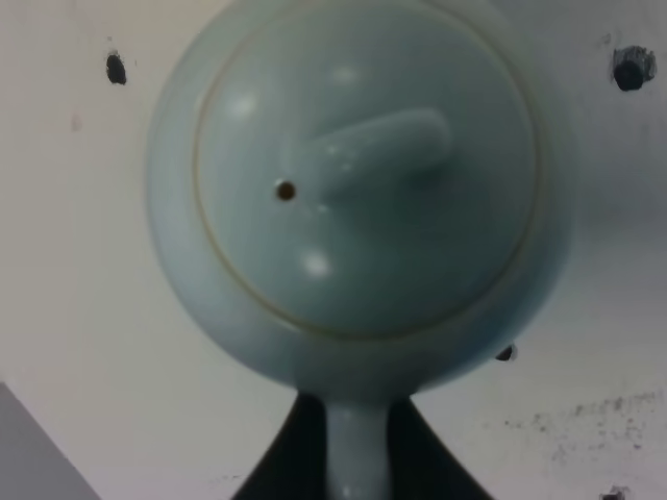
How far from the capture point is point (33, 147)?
264 millimetres

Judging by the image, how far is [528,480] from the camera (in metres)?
0.24

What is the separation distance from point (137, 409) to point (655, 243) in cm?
26.3

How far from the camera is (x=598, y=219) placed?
0.590 ft

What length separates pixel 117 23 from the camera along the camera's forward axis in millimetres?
214

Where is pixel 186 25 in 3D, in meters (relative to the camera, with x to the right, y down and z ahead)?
(-0.047, -0.071, 0.203)

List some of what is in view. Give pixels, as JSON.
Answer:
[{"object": "teapot", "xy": [359, 198]}]

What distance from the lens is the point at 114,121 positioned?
0.780 feet

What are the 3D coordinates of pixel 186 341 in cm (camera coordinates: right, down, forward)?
(-6.7, 4.3, 28.8)

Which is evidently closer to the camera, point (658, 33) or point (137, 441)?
point (658, 33)

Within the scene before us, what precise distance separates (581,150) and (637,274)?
41 mm

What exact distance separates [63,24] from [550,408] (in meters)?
0.22

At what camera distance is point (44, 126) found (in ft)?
0.84

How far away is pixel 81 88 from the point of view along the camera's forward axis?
0.775ft

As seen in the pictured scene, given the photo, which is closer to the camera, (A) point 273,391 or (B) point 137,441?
(A) point 273,391

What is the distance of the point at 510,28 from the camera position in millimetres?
163

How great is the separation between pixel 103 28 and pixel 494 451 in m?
0.21

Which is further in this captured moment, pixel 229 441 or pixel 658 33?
pixel 229 441
